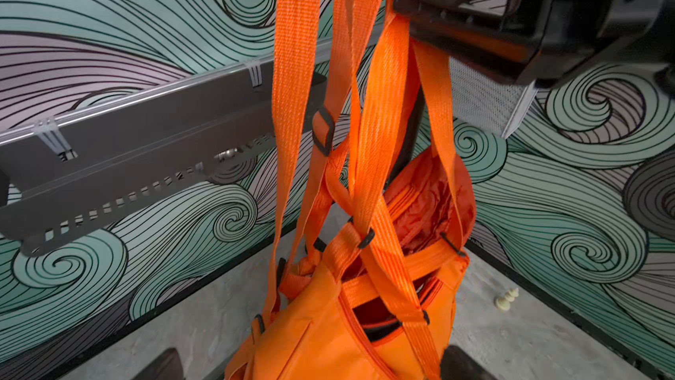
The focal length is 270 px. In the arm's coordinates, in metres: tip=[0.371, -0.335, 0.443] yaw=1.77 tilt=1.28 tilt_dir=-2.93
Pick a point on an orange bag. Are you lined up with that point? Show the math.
Orange bag: at (334, 366)
Going straight down, the gripper lands: below the image
Gap right in the image ~ 0.013 m
Gap up in the image ~ 0.056 m
Image right, in the arm's axes = (cos(yaw), sin(yaw)) = (cos(1.77), sin(1.77)) = (-0.198, 0.980)
Image up, in the arm's axes = (-sin(yaw), cos(yaw)) = (-0.980, -0.198)
Move = gap right * image right + gap up * image up = 0.013 * (-0.198, 0.980) + 0.056 * (-0.980, -0.198) = (-0.057, 0.002) m
Goal = tip + move = (0.371, -0.335) + (-0.057, 0.002) = (0.314, -0.333) m
Distance to move = sqrt((-0.057)**2 + 0.002**2) = 0.057 m
Lined up (within 0.02 m)? 0.057 >= 0.02, so no
